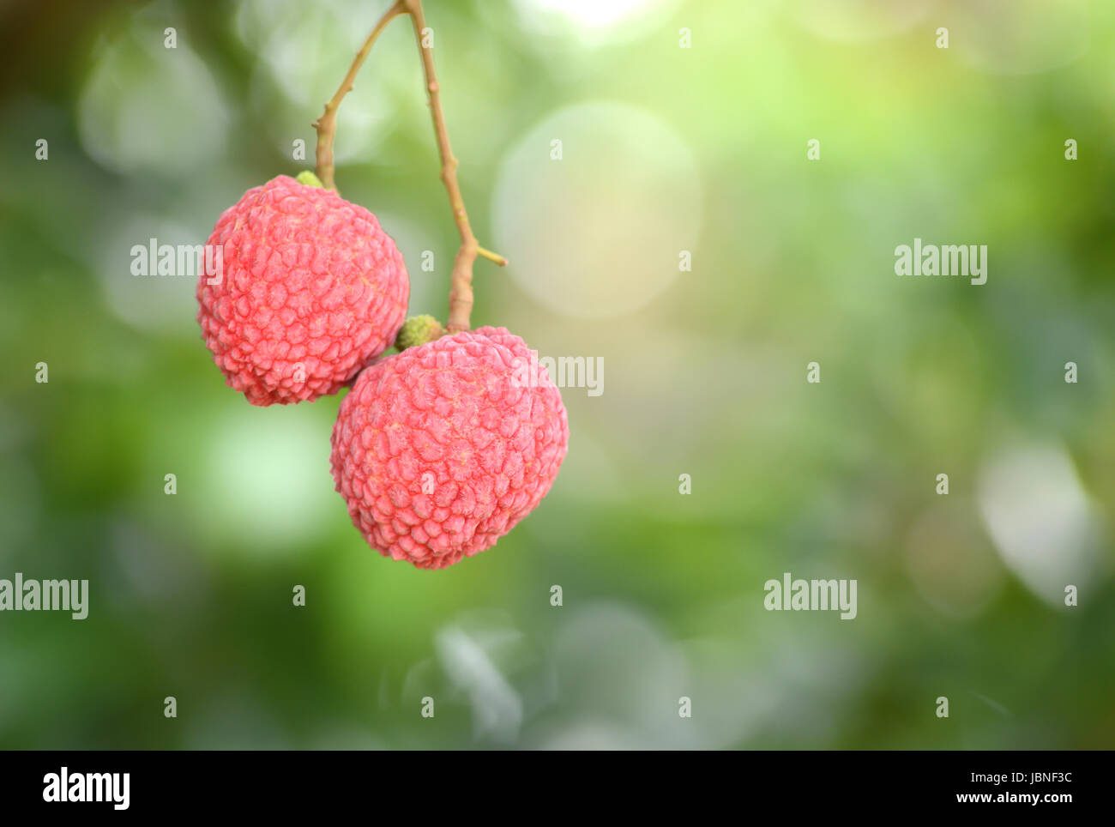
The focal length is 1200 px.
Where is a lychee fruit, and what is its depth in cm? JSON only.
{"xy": [447, 446], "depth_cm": 16.3}
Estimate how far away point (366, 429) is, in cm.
16.6
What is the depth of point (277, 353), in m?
0.17
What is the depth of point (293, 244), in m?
0.17
